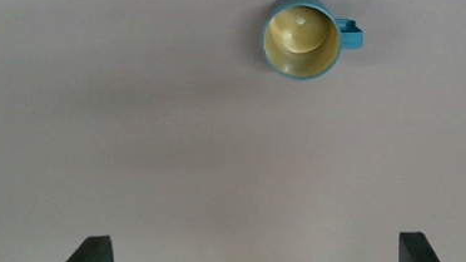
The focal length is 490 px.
In order to align with the cup at pixel (303, 39), should the arm translate left or right? Right.
As seen by the hand camera, should the hand move up or down to line up on the cup at pixel (303, 39)? Up.
